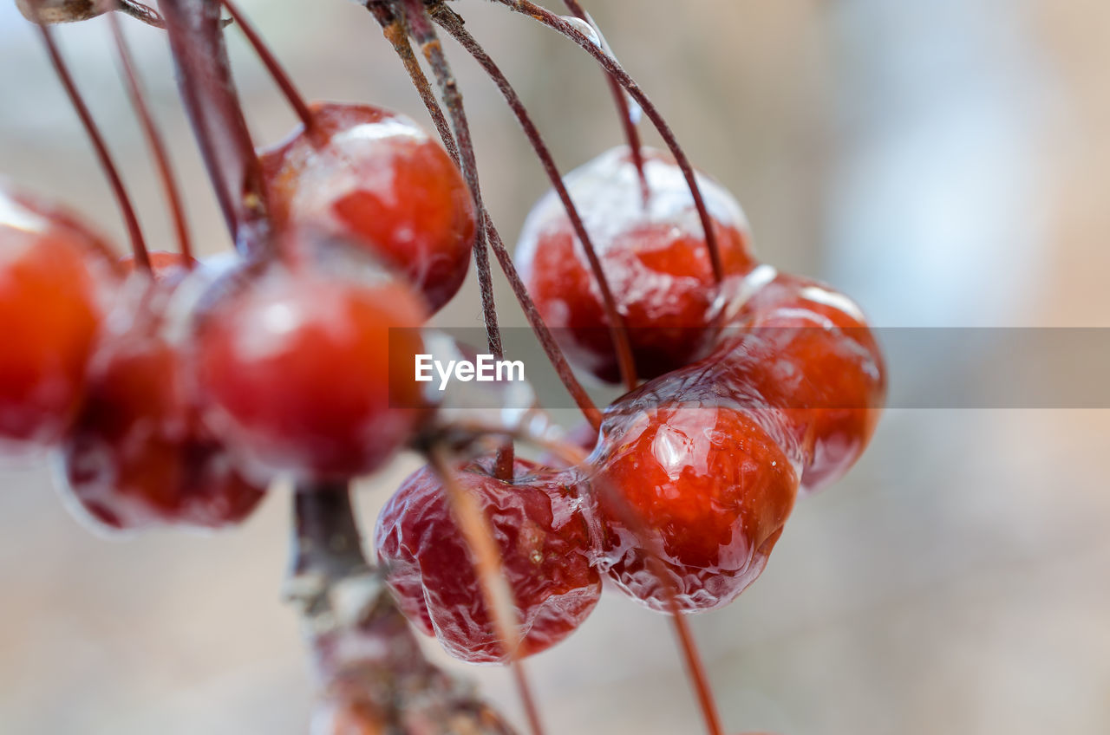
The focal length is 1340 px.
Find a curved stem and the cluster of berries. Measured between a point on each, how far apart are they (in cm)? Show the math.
Curved stem: pixel (490, 226), depth ≈ 6.4 cm
Cluster of berries: pixel (662, 437), depth ≈ 6.2 cm
Gap across the image ≈ 1.3 cm
Depth gap = 6.4 − 6.2 = 0.2 cm
Distance = √(gap across the image² + depth gap²) = √(1.3² + 0.2²) = 1.3 cm
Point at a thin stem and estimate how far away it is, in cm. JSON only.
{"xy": [153, 140], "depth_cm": 5.8}
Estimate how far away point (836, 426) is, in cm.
7.1
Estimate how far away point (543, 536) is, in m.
0.061
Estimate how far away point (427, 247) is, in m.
0.053
